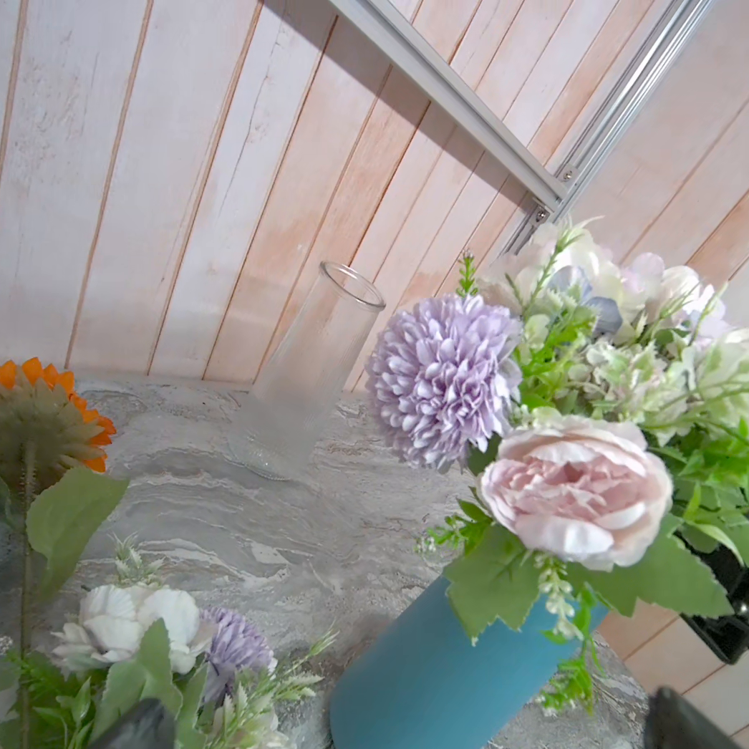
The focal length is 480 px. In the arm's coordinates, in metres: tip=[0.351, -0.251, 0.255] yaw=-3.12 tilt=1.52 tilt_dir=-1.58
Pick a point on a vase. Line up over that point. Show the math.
Vase: pixel (423, 714)
Where the gripper would land: below the picture
Gap right in the picture ≈ 0.107 m
Gap up in the picture ≈ 0.120 m
Picture right, in the arm's axes = (cos(yaw), sin(yaw)) = (cos(-3.12), sin(-3.12)) = (-1.000, -0.022)
Picture up, in the arm's axes = (-sin(yaw), cos(yaw)) = (0.022, -1.000)
Move = gap right * picture right + gap up * picture up = 0.107 * (-1.000, -0.022) + 0.120 * (0.022, -1.000) = (-0.104, -0.122) m
Goal = tip + move = (0.351, -0.251) + (-0.104, -0.122) = (0.247, -0.373) m
Distance to move = sqrt((-0.104)^2 + (-0.122)^2) = 0.160 m
Lined up before the move (within 0.02 m)? 0.160 >= 0.02, so no
